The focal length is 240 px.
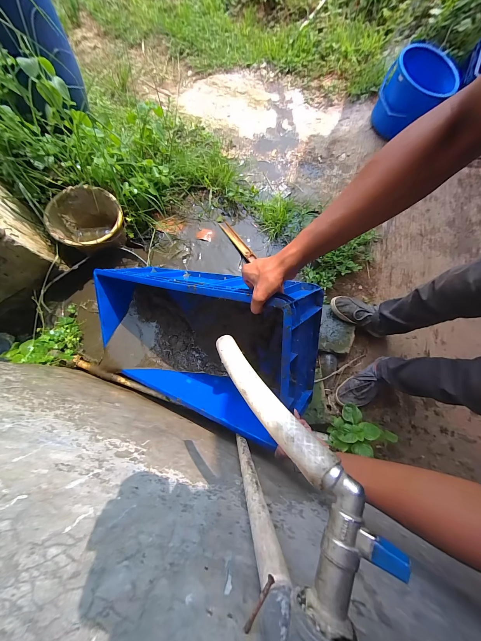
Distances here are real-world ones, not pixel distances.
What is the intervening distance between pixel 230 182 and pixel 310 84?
815 millimetres

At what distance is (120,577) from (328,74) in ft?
6.665

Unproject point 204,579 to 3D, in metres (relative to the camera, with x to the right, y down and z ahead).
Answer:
(-0.027, 0.189, 0.175)

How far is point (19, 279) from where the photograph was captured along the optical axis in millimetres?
850

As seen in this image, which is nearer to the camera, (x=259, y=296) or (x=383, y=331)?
(x=259, y=296)

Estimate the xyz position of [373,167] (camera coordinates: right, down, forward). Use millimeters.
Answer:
(157, -180, 282)

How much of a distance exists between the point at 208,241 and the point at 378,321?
80.4cm

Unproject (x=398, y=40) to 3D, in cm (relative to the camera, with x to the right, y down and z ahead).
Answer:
(93.9, -167.1, 142.9)

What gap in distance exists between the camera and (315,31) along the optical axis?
1.372m

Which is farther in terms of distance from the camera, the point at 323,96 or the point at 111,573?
the point at 323,96

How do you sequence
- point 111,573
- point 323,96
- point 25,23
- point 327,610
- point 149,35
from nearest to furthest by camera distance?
point 327,610 < point 111,573 < point 25,23 < point 323,96 < point 149,35

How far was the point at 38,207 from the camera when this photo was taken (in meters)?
0.845

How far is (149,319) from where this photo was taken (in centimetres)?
83.1

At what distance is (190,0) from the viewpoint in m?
1.464

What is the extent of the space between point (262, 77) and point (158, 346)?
1.634m

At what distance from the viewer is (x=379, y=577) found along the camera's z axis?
0.247 m

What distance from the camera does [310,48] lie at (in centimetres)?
135.6

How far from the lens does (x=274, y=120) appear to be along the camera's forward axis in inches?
50.84

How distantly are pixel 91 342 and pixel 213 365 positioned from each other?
1.785 ft

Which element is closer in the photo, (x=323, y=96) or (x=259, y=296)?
(x=259, y=296)

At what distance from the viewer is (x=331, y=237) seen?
33.3cm

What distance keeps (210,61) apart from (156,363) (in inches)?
69.64

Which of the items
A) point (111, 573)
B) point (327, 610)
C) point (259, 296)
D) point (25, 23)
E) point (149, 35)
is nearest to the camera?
point (327, 610)
